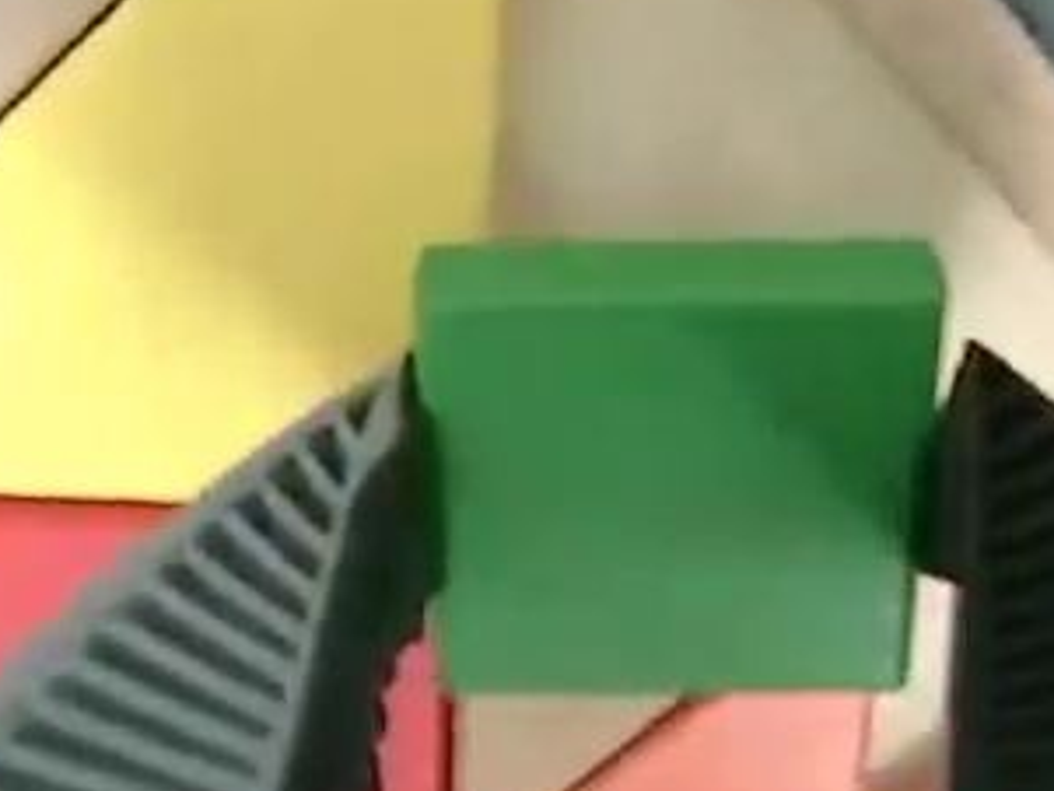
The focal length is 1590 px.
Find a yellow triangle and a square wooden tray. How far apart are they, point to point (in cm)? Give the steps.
Yellow triangle: at (183, 208), depth ≈ 12.0 cm
Square wooden tray: at (975, 71), depth ≈ 11.8 cm
Offset across the image ≈ 6.0 cm
Depth offset = 12.0 - 11.8 = 0.2 cm
Total distance = sqrt(offset across the image^2 + depth offset^2) = sqrt(6.0^2 + 0.2^2) = 6.0 cm
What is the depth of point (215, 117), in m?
0.118
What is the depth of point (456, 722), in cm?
13.9
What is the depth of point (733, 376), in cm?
11.2
